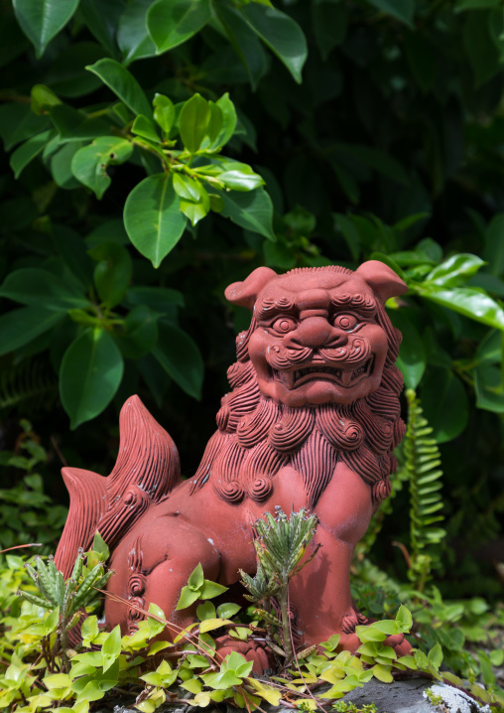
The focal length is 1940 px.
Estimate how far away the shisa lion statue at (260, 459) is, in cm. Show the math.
Edge pixels: (301, 267), (301, 644)
Real size ≈ 27.9 cm
Size in the image = 644 − 267 = 377 px
Depth = focal length × real size ÷ size in the image = 1940 × 27.9 ÷ 377 = 143.6 cm
